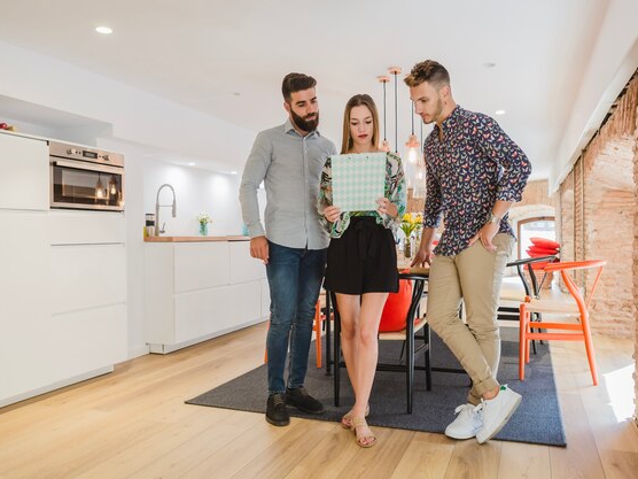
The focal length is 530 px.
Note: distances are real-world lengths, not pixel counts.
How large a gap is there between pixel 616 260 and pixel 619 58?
2880 millimetres

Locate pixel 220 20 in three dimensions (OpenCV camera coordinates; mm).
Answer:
(-546, -1219, 2965)

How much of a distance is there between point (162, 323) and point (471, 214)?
2917mm

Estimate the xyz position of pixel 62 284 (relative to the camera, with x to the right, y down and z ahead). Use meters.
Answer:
(-1.57, 0.27, 3.27)

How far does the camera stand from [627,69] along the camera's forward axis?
2.60 m

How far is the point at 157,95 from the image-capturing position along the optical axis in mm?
4441

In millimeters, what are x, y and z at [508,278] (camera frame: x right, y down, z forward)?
(3989, 819, 11195)

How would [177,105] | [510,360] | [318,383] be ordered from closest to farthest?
[318,383], [510,360], [177,105]

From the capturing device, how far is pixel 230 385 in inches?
125

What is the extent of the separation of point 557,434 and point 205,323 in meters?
3.07

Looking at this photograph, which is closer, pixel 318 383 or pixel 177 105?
pixel 318 383

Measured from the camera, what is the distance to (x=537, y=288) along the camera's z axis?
370cm

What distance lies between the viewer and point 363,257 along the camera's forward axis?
219 centimetres

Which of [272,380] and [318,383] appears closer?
[272,380]

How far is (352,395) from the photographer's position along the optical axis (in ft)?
9.42

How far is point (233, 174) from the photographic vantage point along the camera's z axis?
21.4 ft

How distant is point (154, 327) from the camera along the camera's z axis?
4.29m

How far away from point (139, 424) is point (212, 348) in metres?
1.82

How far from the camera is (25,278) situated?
303 centimetres

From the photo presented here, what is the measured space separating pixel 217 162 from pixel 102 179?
191cm

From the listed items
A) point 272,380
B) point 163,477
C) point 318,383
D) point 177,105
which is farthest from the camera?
point 177,105

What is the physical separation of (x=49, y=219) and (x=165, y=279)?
1.23 meters

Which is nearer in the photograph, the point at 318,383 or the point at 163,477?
the point at 163,477
